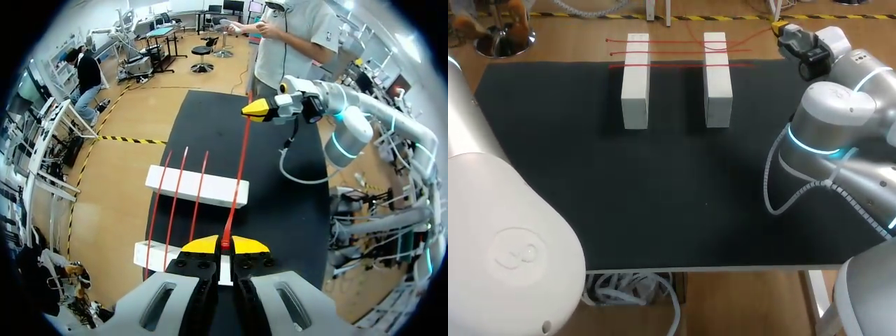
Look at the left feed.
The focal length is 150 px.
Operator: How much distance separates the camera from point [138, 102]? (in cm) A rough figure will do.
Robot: 157 cm
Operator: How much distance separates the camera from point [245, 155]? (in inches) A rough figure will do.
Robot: 21 in
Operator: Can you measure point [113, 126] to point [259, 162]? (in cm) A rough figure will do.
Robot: 186 cm
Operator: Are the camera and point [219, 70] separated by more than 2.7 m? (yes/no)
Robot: No
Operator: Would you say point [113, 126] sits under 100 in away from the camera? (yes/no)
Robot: Yes
